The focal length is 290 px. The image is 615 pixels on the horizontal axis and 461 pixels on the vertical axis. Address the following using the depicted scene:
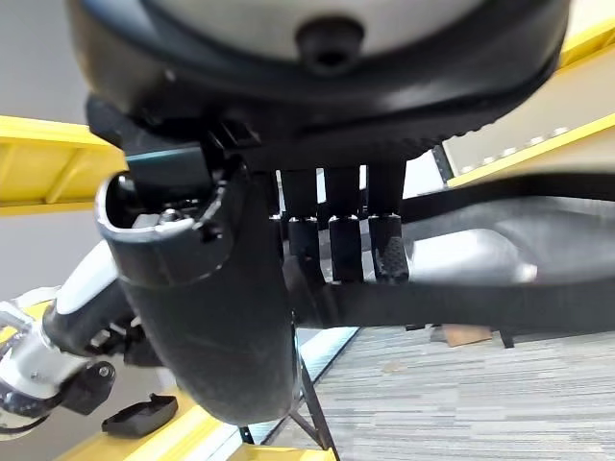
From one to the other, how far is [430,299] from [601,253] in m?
0.078

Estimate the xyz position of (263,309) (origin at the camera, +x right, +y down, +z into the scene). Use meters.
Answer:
(-0.011, 0.018, 0.073)

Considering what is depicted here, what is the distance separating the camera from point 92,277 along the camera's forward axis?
0.185 m

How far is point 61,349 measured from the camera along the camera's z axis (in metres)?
0.197

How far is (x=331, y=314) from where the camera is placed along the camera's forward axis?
0.113 m

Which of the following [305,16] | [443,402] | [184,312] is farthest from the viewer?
[443,402]

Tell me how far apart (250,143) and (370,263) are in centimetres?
7.1

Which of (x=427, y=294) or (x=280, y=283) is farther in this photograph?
(x=427, y=294)

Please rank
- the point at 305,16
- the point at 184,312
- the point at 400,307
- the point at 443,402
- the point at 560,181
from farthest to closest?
1. the point at 443,402
2. the point at 560,181
3. the point at 400,307
4. the point at 184,312
5. the point at 305,16

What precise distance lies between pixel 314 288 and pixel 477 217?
11.7 centimetres

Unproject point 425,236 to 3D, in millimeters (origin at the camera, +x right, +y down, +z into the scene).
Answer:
(69, -1, 172)

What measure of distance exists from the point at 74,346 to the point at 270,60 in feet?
0.756

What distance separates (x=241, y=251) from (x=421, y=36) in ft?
0.168

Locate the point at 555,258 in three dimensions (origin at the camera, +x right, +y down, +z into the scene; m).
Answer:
(0.111, 0.009, 0.130)

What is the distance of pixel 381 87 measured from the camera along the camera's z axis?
5.0 cm

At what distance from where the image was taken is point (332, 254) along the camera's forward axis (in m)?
0.116

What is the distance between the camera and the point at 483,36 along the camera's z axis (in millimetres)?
44

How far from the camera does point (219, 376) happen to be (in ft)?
0.255

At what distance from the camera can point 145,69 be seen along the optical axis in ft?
0.153

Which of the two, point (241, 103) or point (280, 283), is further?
point (280, 283)

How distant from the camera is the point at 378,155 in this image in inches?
3.07

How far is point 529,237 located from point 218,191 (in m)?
0.155

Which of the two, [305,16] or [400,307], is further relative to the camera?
[400,307]
